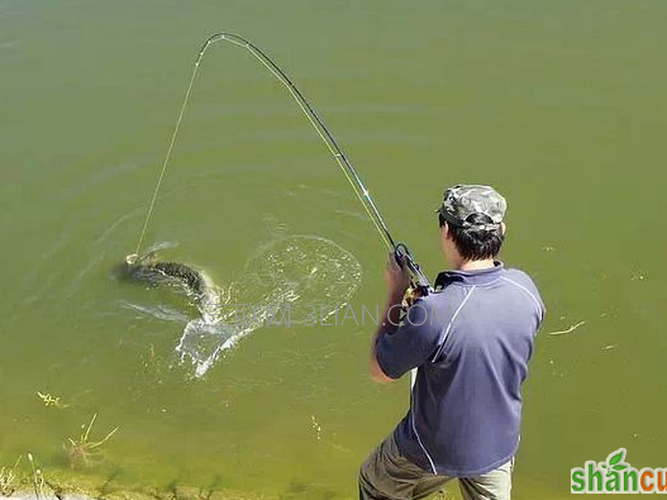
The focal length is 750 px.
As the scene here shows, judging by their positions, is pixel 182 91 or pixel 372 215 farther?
pixel 182 91

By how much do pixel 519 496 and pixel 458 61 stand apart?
6102mm

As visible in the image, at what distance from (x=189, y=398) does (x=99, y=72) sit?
18.4ft

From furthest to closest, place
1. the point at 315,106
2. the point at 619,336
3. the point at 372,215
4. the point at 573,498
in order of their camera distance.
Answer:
the point at 315,106 → the point at 372,215 → the point at 619,336 → the point at 573,498

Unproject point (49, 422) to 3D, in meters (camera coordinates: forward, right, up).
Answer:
(5.87, -2.23, -1.35)

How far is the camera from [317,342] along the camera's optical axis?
630 centimetres

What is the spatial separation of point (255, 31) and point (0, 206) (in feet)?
14.1

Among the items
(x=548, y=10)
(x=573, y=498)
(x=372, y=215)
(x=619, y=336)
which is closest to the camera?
(x=573, y=498)

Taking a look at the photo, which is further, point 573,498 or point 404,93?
point 404,93

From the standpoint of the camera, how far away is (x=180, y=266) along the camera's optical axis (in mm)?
7008

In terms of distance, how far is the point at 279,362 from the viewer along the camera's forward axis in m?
6.16

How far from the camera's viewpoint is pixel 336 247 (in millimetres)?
7204

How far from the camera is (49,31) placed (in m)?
10.8

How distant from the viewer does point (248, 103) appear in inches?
361

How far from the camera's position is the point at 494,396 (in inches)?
121

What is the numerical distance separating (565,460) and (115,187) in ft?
17.5

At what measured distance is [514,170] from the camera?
799cm

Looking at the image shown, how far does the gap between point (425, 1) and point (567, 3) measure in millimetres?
2028

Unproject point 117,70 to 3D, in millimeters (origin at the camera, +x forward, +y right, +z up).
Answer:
(9890, -2862, 2376)

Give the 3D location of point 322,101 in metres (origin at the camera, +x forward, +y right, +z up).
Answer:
(9.05, -0.14, 1.79)

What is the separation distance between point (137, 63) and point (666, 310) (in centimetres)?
718

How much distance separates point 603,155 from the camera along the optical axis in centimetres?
814

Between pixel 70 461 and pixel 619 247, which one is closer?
pixel 70 461
